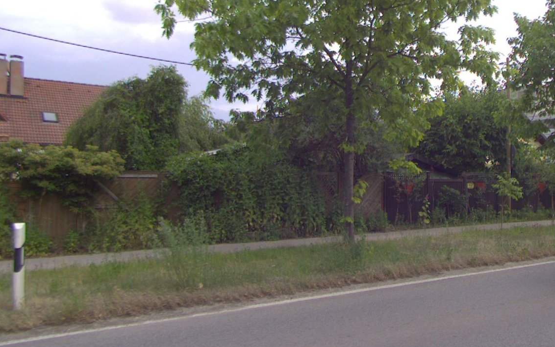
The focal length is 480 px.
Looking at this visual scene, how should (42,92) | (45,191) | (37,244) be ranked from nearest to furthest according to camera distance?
(37,244) → (45,191) → (42,92)

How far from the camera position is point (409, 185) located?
55.5ft

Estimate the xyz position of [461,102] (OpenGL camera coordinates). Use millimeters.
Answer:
(7578, 2788, -19020)

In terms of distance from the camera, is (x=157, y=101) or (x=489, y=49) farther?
(x=157, y=101)

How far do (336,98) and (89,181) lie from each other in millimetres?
6610

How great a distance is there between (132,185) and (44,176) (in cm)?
202

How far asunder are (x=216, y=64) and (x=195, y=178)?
13.6ft

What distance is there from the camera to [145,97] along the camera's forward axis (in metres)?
16.1

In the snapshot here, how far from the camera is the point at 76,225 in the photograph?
12.9 meters

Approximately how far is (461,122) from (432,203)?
13.8 feet

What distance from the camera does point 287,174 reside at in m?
14.8

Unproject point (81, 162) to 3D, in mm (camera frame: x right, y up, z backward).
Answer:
(-4605, 252, -12347)

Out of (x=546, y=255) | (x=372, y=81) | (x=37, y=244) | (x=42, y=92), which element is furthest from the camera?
(x=42, y=92)

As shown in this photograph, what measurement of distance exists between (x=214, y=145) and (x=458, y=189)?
30.2 ft

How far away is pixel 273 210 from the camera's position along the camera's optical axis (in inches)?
577

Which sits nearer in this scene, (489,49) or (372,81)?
(489,49)

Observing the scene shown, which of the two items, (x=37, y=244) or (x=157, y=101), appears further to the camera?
(x=157, y=101)

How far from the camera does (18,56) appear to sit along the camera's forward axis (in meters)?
32.4

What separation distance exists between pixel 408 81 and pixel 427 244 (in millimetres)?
3496

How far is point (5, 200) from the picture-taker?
12.3 metres

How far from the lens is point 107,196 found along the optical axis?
12553mm

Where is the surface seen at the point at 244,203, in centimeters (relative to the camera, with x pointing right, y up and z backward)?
(-92, -86, -1457)

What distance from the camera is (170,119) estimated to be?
1642 centimetres
